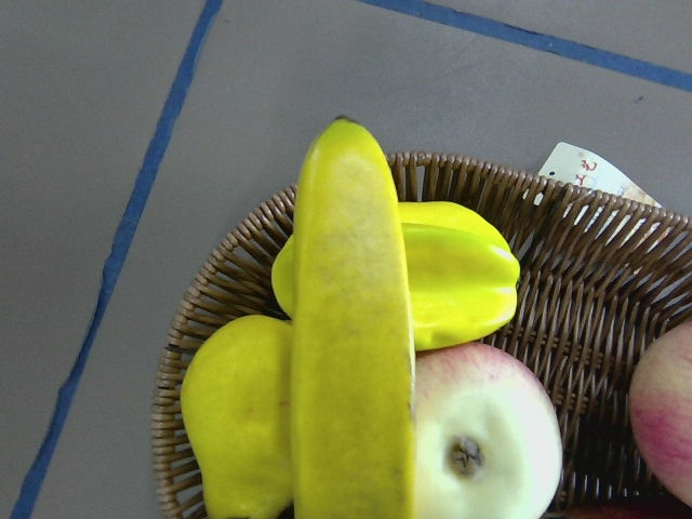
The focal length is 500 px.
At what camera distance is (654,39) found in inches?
10.85

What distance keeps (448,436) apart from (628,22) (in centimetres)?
24.9

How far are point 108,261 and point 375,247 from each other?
177 millimetres

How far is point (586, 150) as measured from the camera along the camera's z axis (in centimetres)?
26.5

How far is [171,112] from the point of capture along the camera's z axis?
10.88 inches

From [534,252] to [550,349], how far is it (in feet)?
0.163

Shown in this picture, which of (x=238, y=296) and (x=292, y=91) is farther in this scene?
(x=292, y=91)

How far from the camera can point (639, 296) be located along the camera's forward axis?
0.815 ft

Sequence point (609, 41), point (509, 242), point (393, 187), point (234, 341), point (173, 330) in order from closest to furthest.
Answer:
point (393, 187), point (234, 341), point (173, 330), point (509, 242), point (609, 41)

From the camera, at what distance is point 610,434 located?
9.64 inches

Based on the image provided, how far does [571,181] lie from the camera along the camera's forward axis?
258 millimetres

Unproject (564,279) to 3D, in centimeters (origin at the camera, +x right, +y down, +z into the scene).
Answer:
(10.9, 1.1, 25.1)

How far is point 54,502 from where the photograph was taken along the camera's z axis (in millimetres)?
253

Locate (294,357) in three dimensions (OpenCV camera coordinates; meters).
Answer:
(-0.016, 0.030, 0.150)

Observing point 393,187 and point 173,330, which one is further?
point 173,330

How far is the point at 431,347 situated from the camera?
19.4cm

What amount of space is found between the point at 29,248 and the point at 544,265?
0.271 meters

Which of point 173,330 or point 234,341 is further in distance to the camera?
point 173,330

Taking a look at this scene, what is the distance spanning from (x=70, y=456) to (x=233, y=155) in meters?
0.178

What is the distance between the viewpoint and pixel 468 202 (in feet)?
0.769

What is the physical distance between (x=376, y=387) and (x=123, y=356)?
0.171 meters

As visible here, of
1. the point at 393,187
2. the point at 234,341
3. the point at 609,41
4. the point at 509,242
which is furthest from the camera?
the point at 609,41

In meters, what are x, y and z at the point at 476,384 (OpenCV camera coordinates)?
(0.048, 0.047, 0.185)
